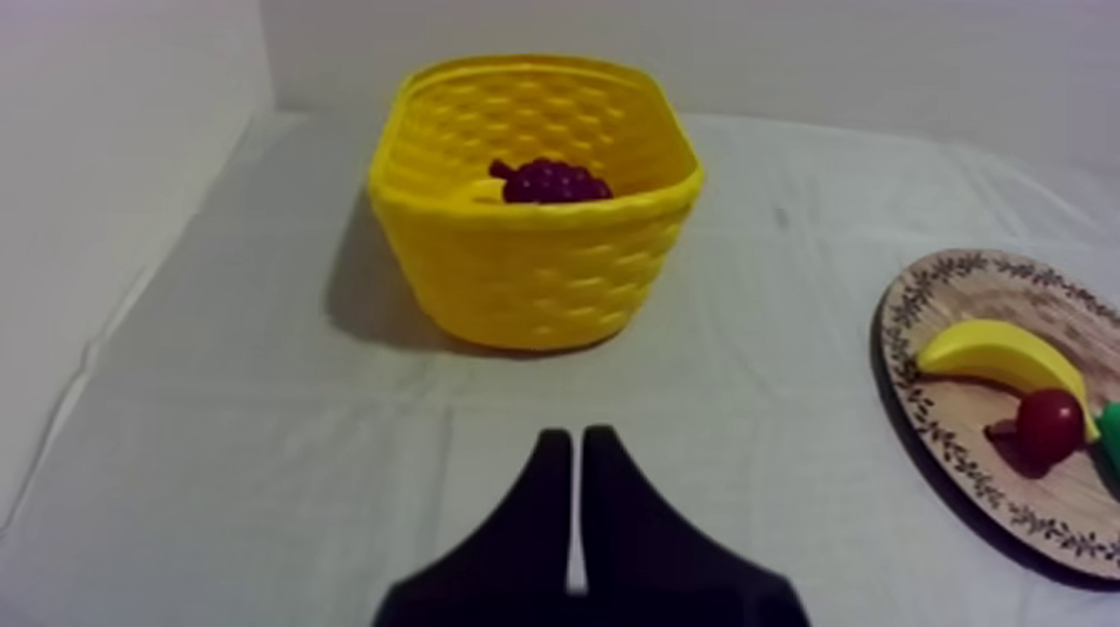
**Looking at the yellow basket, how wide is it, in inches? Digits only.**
6.8

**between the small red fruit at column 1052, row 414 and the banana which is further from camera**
banana

